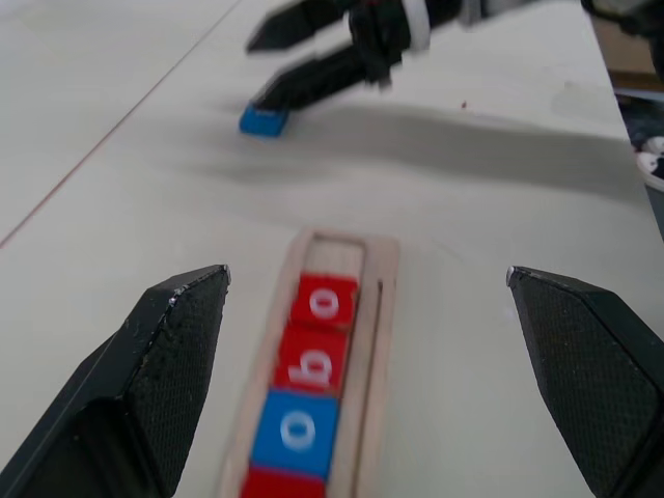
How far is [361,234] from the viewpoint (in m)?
0.247

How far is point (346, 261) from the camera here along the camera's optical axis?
0.231m

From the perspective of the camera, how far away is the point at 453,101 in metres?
0.342

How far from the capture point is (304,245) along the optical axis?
23.7 centimetres

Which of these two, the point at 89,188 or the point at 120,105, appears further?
the point at 120,105

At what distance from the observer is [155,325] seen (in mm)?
67

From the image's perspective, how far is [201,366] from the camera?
0.083 metres

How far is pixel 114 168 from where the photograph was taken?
275 millimetres

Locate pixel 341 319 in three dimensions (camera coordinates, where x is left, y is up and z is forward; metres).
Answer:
(-0.005, -0.033, 0.200)

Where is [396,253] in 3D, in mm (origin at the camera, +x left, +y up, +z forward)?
(-37, -2, 237)

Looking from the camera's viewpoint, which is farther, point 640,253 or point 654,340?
point 640,253

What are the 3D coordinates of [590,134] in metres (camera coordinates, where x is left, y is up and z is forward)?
(-0.208, 0.094, 0.325)

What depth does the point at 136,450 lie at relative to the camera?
6.1 cm

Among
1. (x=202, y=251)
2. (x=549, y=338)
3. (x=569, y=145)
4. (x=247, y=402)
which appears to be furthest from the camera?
(x=569, y=145)

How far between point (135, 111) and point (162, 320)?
0.992 feet

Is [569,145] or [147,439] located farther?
[569,145]

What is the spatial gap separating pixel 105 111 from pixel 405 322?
27.8cm

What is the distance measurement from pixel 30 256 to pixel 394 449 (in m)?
0.219

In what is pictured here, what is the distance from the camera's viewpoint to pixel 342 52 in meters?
0.264

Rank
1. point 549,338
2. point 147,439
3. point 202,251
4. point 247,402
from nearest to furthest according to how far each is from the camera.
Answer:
point 147,439, point 549,338, point 247,402, point 202,251

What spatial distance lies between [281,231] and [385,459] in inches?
5.31

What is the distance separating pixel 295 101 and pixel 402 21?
0.296ft

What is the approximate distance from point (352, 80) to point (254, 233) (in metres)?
0.122
